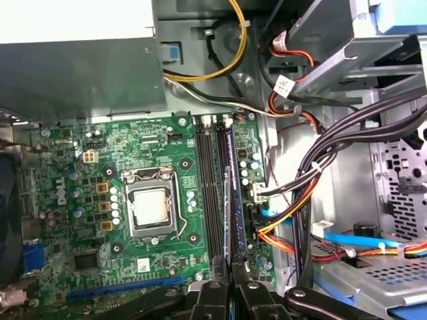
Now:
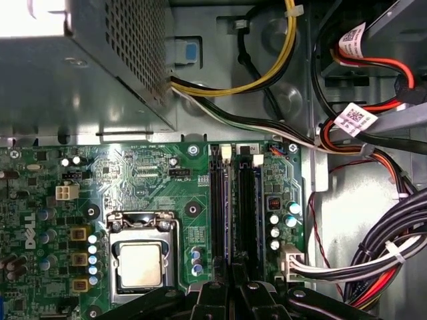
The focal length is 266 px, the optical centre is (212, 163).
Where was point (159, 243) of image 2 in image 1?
[163, 189]
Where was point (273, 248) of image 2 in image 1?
[244, 184]
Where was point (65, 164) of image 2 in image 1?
[89, 135]
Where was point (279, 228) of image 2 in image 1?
[247, 171]
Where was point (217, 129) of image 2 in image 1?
[197, 106]
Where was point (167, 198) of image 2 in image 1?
[166, 157]
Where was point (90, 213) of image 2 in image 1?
[108, 173]
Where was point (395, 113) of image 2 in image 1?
[303, 78]
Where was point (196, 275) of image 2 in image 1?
[191, 210]
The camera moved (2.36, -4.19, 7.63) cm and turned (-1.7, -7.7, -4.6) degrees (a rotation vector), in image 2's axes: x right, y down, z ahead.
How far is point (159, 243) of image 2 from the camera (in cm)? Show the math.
Same point in image 1: (163, 189)
Lens distortion: small
With the camera's turn undone = (163, 189) rotated by (1.7, 7.7, 4.6) degrees = (198, 178)
Shift in y = 178 - 243 = -65 px
Pixels from centre = 178 - 163 = 15 px
Depth = (focal length * move down - pixels from centre * move ahead) / shift = (266 * (-4.19) - 15 * 7.63) / (-65) = (-1114.54 - 114.45) / (-65) = -1228.99 / (-65) = 18.9 cm
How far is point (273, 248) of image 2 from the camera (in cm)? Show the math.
Same point in image 1: (244, 184)
Lens distortion: small
With the camera's turn undone = (244, 184) rotated by (1.7, 7.7, 4.6) degrees = (279, 181)
Shift in y = 181 - 248 = -67 px
Pixels from centre = 181 - 163 = 18 px
Depth = (focal length * move down - pixels from centre * move ahead) / shift = (266 * (-4.19) - 18 * 7.63) / (-67) = (-1114.54 - 137.34) / (-67) = -1251.88 / (-67) = 18.7 cm
